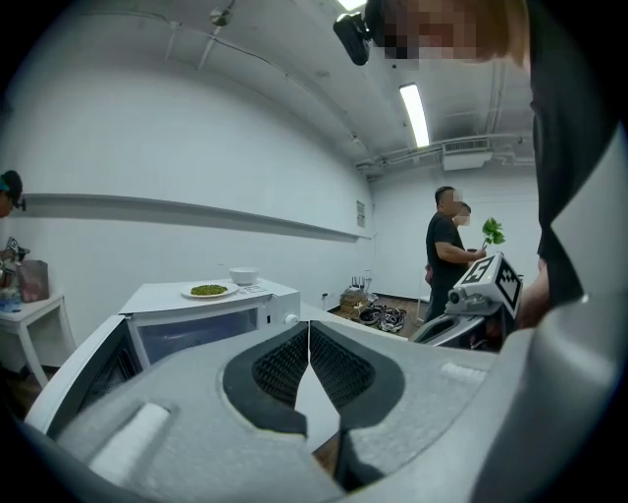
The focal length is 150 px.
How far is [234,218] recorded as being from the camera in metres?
1.37

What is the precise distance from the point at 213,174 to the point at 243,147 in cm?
45.5

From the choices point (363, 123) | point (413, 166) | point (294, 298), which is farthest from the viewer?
point (413, 166)

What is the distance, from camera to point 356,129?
217.8cm

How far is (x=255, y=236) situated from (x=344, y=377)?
163.0 centimetres

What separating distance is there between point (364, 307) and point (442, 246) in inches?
82.06

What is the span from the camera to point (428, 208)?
9.021 feet

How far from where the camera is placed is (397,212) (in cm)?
324.3

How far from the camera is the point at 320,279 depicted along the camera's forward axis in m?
2.35

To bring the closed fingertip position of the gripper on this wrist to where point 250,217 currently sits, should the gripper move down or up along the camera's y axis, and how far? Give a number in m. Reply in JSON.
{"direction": "up", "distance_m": 0.394}

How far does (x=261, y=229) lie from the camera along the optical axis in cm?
160.2

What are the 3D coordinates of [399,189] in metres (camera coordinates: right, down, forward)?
(2.136, -1.473, 3.171)

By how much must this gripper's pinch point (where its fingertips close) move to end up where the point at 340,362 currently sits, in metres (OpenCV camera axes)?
(0.007, 0.008, -0.041)

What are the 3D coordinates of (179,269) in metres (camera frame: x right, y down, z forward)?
(-1.128, 0.172, 1.003)

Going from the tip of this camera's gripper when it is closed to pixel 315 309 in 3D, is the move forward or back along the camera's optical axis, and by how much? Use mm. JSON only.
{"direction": "forward", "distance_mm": 801}

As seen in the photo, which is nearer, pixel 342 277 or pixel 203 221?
pixel 203 221

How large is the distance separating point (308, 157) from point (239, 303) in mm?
2219

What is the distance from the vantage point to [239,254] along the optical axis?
1.42 m

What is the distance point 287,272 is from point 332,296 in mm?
1140

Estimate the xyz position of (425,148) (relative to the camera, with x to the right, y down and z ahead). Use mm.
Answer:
(2226, -1983, 2164)

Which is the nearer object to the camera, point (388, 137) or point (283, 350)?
point (283, 350)

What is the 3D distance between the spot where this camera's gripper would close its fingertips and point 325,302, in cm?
250.8

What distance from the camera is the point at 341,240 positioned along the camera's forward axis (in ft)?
9.14

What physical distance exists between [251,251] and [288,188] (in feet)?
2.92

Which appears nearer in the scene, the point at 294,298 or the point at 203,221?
the point at 294,298

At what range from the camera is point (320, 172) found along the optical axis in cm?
217.2

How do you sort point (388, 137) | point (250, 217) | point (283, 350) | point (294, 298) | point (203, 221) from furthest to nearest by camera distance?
point (388, 137), point (250, 217), point (203, 221), point (294, 298), point (283, 350)
